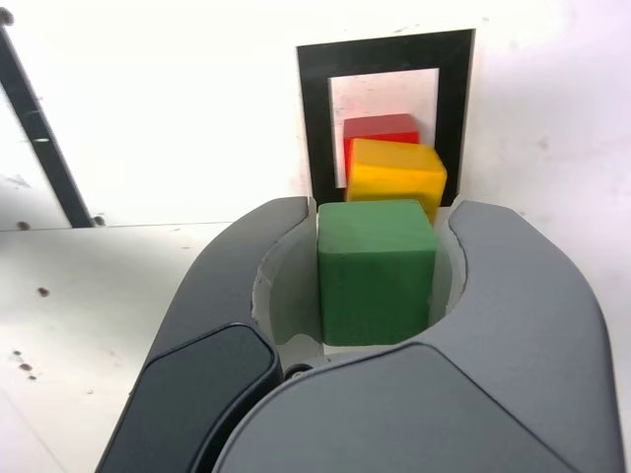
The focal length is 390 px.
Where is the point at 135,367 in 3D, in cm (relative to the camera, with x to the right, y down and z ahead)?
(-17.4, 12.8, 37.5)

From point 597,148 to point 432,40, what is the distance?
0.402 ft

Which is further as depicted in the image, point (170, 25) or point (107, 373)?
point (107, 373)

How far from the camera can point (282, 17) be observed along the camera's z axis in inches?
8.27

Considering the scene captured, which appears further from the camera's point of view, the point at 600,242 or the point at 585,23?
the point at 600,242

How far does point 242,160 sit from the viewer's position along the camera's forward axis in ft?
0.84

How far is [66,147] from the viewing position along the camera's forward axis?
26.0cm

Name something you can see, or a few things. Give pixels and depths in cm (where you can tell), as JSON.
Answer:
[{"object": "red cube", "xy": [380, 127], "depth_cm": 21.2}, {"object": "green cube", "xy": [378, 271]}, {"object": "yellow cube", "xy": [396, 170], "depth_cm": 16.6}]

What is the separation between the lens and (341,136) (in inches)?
9.51

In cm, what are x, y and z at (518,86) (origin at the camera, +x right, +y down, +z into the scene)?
(11.8, -8.6, 21.8)

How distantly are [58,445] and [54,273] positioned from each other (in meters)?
0.28

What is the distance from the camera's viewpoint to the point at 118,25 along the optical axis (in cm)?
21.9

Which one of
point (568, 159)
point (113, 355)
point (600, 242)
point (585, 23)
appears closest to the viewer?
point (585, 23)

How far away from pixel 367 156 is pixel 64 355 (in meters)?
0.37

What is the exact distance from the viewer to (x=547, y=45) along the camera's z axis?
206 millimetres

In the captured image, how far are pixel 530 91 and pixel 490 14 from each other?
4.9 centimetres

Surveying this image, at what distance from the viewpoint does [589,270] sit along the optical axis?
0.907ft

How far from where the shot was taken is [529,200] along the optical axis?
253 mm
